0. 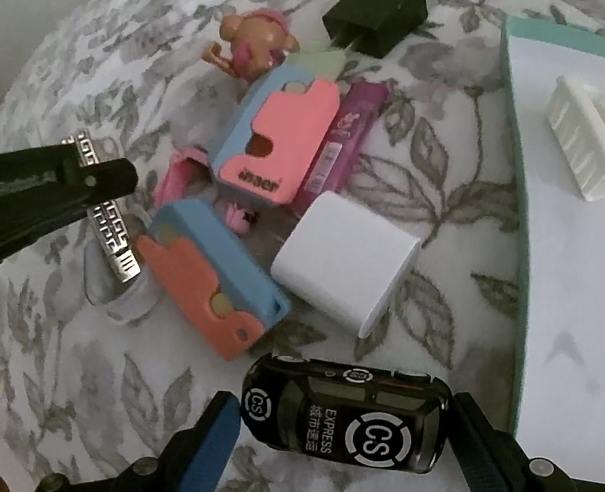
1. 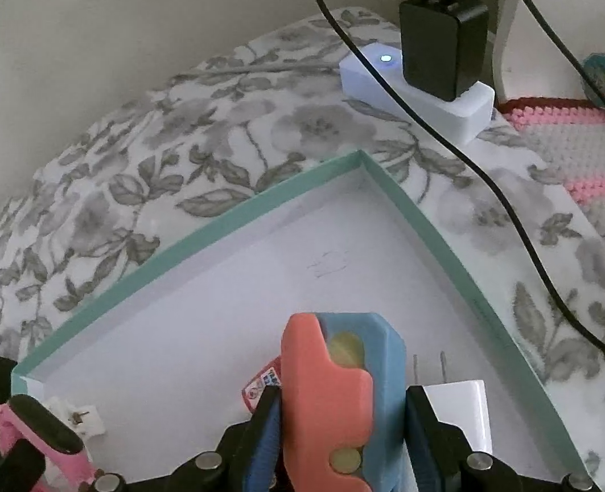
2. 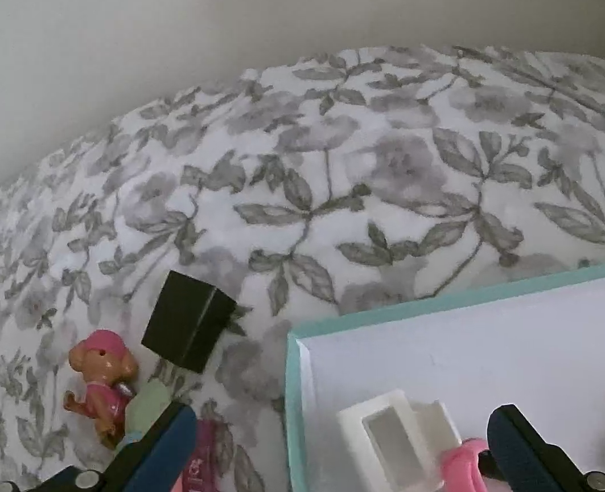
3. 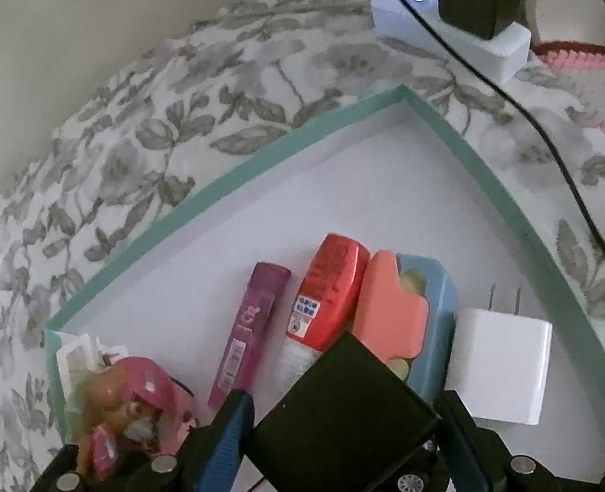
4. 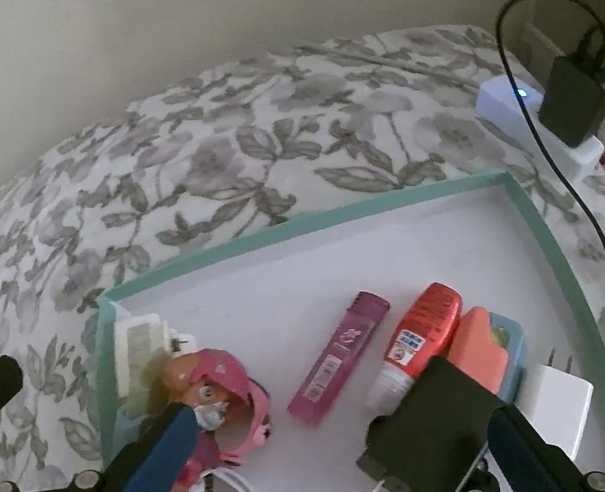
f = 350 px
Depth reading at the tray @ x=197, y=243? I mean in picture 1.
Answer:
Looks like 7.4 inches.
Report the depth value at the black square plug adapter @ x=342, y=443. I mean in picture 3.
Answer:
It's about 3.4 inches away.
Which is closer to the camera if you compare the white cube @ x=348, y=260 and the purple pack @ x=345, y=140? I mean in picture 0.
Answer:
The white cube is closest.
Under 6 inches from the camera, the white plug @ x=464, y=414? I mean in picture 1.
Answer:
yes
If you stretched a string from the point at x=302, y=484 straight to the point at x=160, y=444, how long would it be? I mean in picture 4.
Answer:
Looks like 4.2 inches.
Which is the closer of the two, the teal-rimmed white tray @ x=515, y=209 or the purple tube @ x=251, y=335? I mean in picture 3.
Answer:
The teal-rimmed white tray is closer.
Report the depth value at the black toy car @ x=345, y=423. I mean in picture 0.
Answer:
It's 3.5 inches away.
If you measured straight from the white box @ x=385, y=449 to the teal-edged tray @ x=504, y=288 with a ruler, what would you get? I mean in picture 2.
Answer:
About 3.7 inches, straight-line.
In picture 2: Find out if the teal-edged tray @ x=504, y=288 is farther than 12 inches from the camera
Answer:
no
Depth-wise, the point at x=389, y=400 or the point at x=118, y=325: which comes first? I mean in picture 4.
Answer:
It's the point at x=389, y=400.
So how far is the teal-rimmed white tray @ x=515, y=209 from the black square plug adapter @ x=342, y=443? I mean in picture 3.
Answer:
Somewhere around 4.5 inches.
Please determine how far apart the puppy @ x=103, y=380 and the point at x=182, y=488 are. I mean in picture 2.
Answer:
I'd say 3.2 inches.
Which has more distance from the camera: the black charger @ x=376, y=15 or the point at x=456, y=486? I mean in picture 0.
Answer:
The black charger @ x=376, y=15 is the farther one.
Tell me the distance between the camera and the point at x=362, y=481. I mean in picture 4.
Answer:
It's about 5.7 inches away.
